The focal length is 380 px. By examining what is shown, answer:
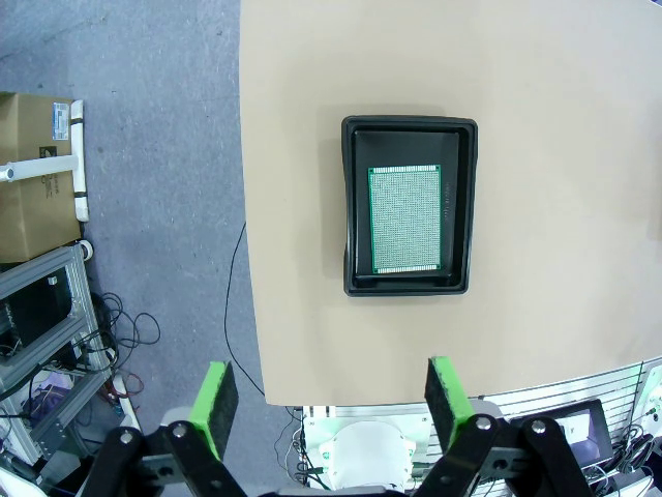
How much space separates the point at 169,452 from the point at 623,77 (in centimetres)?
59.0

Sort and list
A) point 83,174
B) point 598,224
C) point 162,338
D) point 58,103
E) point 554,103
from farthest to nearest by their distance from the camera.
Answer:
point 162,338, point 83,174, point 58,103, point 598,224, point 554,103

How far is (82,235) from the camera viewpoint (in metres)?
1.310

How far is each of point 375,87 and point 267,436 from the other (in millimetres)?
1619

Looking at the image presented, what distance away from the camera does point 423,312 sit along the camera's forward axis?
43.8 cm

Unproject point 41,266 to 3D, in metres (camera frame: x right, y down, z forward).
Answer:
(-1.002, 0.046, 1.012)

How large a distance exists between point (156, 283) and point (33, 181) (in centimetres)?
63.1

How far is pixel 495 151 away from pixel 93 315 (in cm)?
151.7

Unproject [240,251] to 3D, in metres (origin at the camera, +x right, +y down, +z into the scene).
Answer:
(-0.326, -0.008, 1.308)

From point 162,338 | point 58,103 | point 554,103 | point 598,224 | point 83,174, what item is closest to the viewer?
point 554,103

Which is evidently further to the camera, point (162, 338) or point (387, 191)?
point (162, 338)

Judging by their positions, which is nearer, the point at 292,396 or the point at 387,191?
the point at 387,191

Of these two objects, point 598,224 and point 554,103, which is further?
point 598,224

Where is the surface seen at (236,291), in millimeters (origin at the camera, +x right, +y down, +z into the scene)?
(-355, 143, 1354)

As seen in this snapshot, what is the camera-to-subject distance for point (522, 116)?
0.372m

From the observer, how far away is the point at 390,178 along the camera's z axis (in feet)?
1.289

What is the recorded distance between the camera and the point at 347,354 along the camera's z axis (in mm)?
455

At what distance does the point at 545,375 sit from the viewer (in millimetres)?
466

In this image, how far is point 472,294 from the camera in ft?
1.416

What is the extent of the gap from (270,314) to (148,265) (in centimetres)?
110.3

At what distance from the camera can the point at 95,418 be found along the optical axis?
1590 millimetres

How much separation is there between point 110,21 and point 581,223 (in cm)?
160.6

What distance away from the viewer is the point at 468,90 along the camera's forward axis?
366 millimetres
